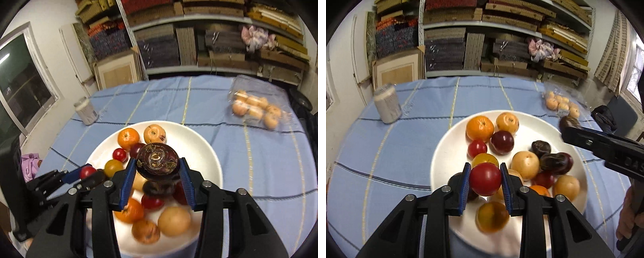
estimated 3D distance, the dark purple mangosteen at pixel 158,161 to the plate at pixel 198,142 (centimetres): 12
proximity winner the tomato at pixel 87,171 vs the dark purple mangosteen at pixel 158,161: dark purple mangosteen
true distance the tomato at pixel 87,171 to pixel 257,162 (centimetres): 30
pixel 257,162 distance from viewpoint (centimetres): 17
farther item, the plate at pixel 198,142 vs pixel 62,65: pixel 62,65
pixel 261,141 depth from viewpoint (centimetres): 20
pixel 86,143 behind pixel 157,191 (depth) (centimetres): 19
